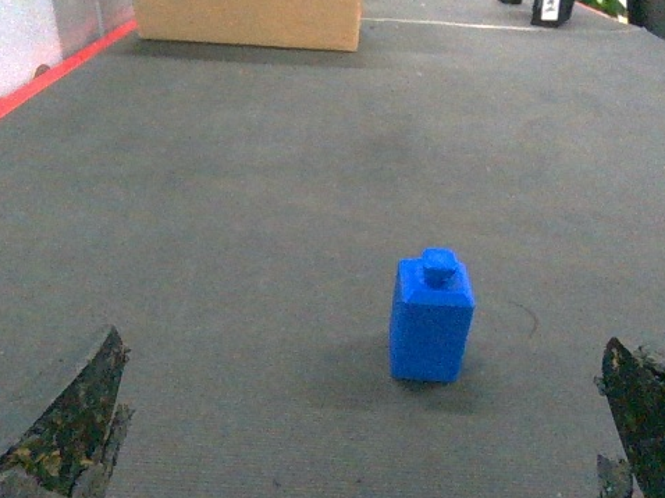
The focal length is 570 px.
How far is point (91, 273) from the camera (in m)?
0.482
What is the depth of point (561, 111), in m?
0.898
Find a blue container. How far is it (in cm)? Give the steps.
Pixel: (433, 310)
Endpoints: (393, 310), (470, 319)
Span in the image = sqrt((470 - 393)^2 + (319 - 310)^2) = 78 px
Actual span: about 4.9 cm
Depth = focal length * actual span / span in the image = 570 * 4.9 / 78 = 35.8 cm
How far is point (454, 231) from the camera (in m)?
0.562
